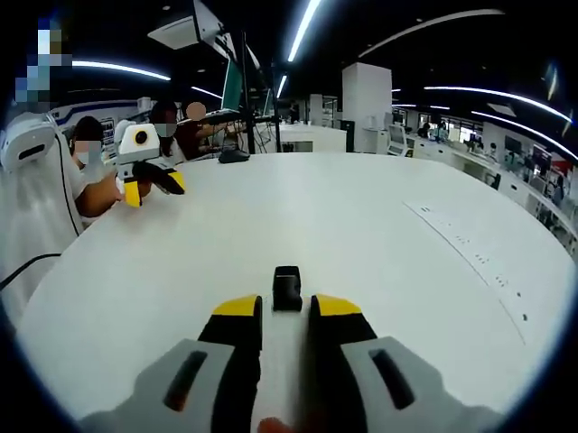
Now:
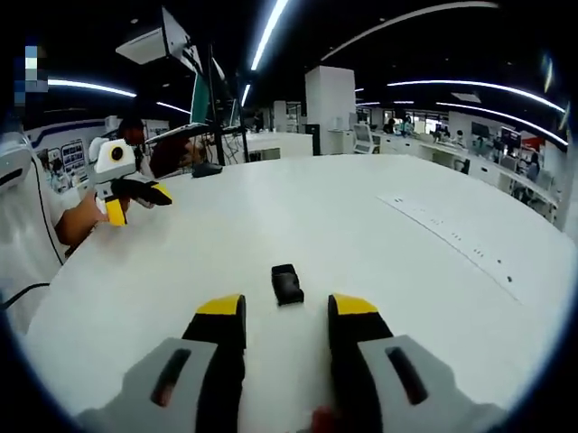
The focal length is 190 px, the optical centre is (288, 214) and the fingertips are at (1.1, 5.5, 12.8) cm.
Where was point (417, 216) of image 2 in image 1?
[443, 230]
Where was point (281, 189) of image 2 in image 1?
[305, 183]
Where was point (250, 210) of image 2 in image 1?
[270, 202]
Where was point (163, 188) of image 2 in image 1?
[179, 178]
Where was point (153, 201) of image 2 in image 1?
[168, 189]
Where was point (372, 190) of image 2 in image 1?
[399, 195]
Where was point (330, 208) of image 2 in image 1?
[352, 209]
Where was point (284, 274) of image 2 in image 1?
[288, 276]
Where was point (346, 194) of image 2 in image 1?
[371, 195]
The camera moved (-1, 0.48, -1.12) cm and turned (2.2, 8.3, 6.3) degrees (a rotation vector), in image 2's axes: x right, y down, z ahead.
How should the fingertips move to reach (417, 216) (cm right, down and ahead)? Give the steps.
Match in image 1: (443, 230)
Lens distortion: too large to triangulate
Estimated depth: about 23.1 cm
Right of the camera: about 18.9 cm
Down from the camera: about 0.4 cm
From the fingertips = (right, down, depth) - fingertips = (18.9, 0.4, 23.1) - (1.1, 5.5, 12.8) = (17.8, -5.1, 10.3) cm
Is that point where the fingertips would close? no
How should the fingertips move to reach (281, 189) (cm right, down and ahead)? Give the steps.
Match in image 1: (305, 183)
Lens distortion: small
Without the rotation = (305, 183) rotated by (-2.2, -8.3, -6.3) degrees = (274, 190)
Disparity in x = 274 - 281 = -7 px, too small to triangulate
Estimated depth: about 35.9 cm
Right of the camera = (x - centre x) * depth / focal length = (281 - 288) * 35.9 / 190 = -1.3 cm
Down from the camera = (y - centre y) * depth / focal length = (189 - 214) * 35.9 / 190 = -4.7 cm
From the fingertips = (right, down, depth) - fingertips = (-1.3, -4.7, 35.9) - (1.1, 5.5, 12.8) = (-2.4, -10.2, 23.1) cm
Is that point where the fingertips would close? no
